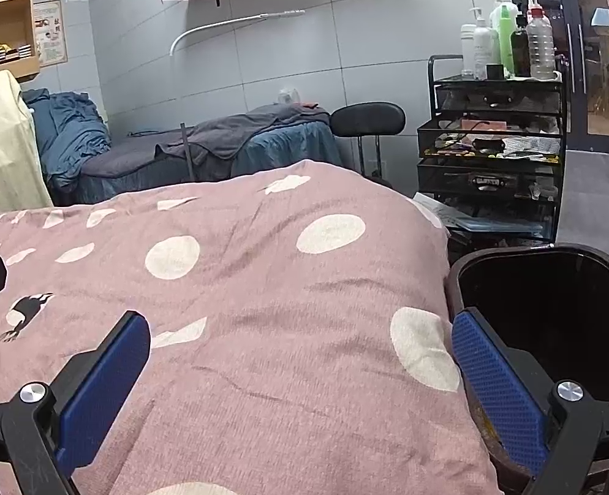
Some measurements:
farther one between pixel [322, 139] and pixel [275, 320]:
pixel [322, 139]
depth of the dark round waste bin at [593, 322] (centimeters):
34.7
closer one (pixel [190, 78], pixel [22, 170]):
pixel [22, 170]
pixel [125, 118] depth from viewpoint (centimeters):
262.1
